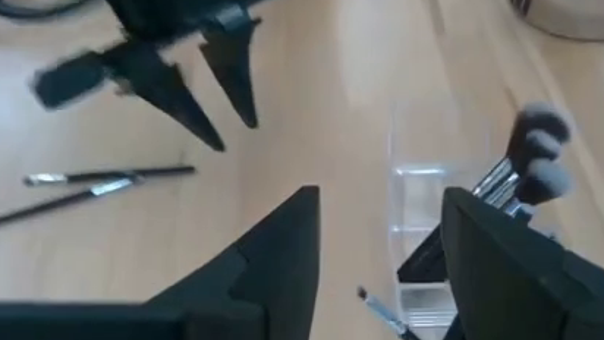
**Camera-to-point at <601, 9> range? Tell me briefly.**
About 43.2 centimeters from the camera.

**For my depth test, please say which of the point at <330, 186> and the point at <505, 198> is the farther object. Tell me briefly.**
Probably the point at <330, 186>.

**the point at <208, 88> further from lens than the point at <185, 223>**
yes

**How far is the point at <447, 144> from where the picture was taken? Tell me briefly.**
About 41.1 centimeters.

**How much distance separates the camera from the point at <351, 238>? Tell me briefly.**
It's about 37.4 centimeters away.

